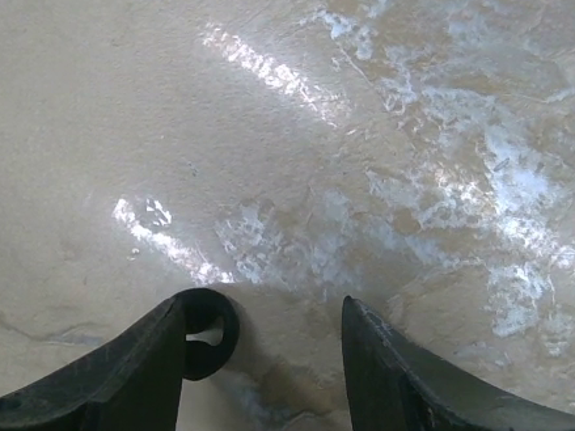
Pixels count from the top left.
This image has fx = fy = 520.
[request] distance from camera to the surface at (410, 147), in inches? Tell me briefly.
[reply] 6.0 in from the camera.
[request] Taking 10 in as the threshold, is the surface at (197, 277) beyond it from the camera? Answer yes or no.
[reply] No
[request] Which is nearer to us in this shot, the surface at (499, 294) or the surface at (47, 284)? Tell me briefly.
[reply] That's the surface at (499, 294).
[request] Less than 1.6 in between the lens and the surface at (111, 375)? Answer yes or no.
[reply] No
